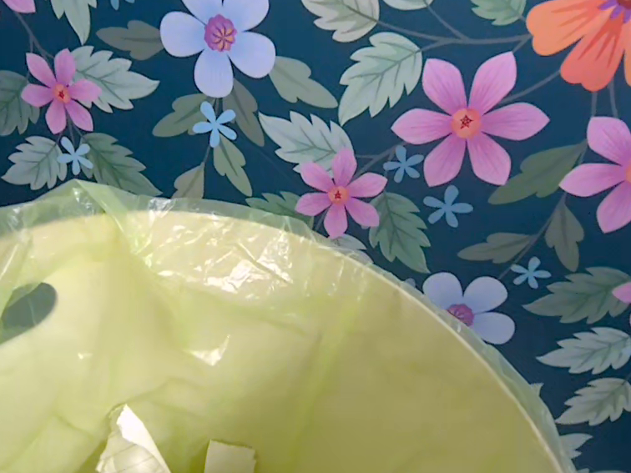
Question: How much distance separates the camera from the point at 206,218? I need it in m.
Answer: From the viewpoint of this photo, the point at 206,218 is 0.263 metres away.

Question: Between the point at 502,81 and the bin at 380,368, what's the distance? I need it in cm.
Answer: The bin at 380,368 lies at a distance from the point at 502,81 of about 21.2 centimetres.

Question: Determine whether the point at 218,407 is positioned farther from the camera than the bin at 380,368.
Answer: yes

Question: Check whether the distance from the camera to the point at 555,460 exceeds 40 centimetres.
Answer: no

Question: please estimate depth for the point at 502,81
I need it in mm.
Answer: The point at 502,81 sits 383 millimetres from the camera.

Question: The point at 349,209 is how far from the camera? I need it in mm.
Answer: The point at 349,209 sits 451 millimetres from the camera.

